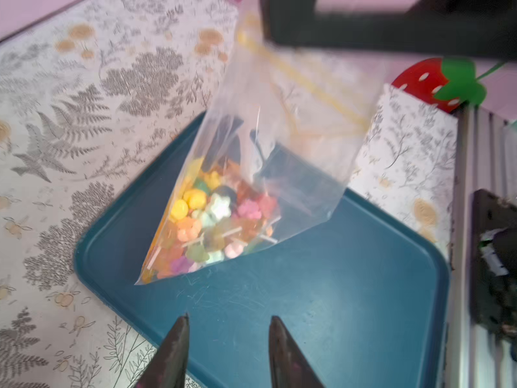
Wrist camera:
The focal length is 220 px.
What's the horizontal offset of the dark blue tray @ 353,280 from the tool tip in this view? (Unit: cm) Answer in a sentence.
Laterally, the dark blue tray @ 353,280 lies away from the gripper tips by 14.6 centimeters to the right.
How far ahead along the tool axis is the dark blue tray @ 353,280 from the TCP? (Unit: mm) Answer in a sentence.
Looking down the gripper's axis, the fingertips are behind the dark blue tray @ 353,280 by 127 millimeters.
